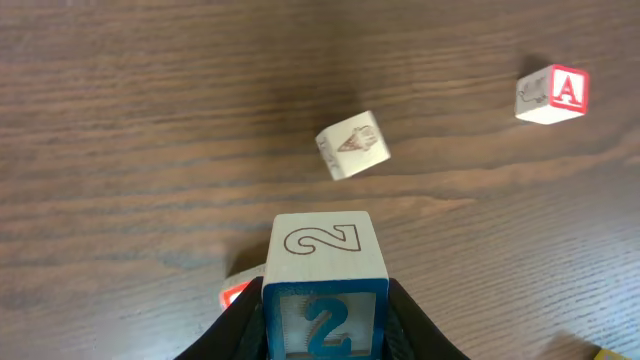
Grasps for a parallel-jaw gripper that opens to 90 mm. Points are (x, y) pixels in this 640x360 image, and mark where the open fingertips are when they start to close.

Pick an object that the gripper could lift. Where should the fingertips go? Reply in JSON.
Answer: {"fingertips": [[309, 166], [382, 133]]}

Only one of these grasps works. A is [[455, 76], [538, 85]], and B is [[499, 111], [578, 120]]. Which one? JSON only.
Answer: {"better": "B", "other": "finger_hits_object"}

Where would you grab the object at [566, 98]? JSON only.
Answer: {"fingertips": [[535, 54], [548, 146]]}

